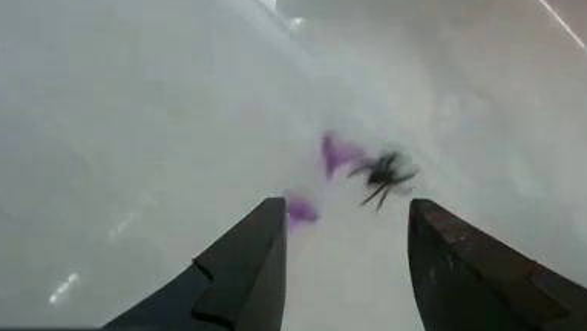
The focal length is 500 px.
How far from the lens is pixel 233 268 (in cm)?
7.4

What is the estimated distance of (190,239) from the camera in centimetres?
29.7

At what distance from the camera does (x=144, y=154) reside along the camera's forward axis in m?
0.275

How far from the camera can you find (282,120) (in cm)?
25.4

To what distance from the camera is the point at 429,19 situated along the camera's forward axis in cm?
22.2

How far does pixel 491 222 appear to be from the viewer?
0.862 feet

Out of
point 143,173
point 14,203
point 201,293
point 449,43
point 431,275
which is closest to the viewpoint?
point 201,293

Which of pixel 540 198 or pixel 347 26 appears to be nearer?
pixel 347 26

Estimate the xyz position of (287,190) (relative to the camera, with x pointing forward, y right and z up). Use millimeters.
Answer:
(272, -3, -13)

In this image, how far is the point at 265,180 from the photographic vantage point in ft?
0.890

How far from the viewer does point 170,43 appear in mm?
245

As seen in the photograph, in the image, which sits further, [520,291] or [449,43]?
[449,43]

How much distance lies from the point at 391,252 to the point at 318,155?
0.070m

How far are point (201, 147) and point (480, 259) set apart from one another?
20.7 centimetres

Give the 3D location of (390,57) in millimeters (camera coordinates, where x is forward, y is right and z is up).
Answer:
(232, 45, 51)

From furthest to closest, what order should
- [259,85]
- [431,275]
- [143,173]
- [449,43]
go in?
1. [143,173]
2. [259,85]
3. [449,43]
4. [431,275]

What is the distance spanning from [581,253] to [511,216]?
4.4 centimetres

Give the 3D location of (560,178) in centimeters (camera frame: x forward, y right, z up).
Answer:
(24.6, 13.3, -0.6)

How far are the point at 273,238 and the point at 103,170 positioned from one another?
0.732 feet

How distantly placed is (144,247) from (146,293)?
35 millimetres

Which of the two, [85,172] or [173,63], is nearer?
[173,63]

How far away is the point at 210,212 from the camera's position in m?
0.286

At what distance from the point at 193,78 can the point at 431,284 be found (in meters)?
0.188
